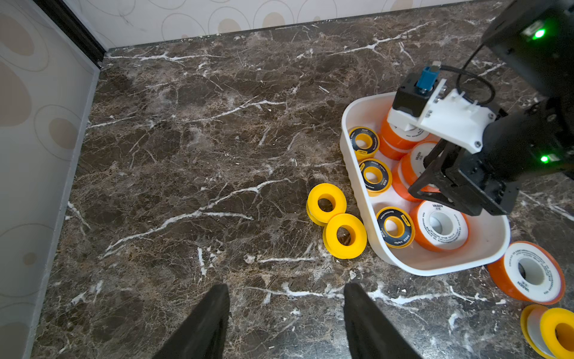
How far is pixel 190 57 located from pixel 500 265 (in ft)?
2.119

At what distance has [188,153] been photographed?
14.38 inches

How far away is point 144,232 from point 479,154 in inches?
17.37

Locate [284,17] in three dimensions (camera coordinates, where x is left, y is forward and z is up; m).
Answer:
(0.000, 0.501, 0.376)

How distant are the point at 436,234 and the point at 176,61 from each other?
0.580 meters

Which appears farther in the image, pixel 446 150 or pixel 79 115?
pixel 79 115

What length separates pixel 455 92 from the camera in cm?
21.3

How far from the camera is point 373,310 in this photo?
7.4cm

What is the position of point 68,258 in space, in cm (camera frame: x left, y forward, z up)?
(33.0, 30.6, -11.4)

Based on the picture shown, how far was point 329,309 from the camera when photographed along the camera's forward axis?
0.900 ft

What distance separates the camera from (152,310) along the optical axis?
27.9 centimetres

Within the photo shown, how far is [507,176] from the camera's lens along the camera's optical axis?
0.613 ft

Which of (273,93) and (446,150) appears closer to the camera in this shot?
(446,150)

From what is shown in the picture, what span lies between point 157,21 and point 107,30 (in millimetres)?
117

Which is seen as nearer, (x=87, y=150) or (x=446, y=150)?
(x=446, y=150)

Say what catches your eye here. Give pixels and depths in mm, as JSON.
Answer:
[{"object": "white-faced orange-rimmed spools", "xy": [441, 225], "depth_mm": 292}]

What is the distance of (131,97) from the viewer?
16.39 inches

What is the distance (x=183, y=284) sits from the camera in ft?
0.950
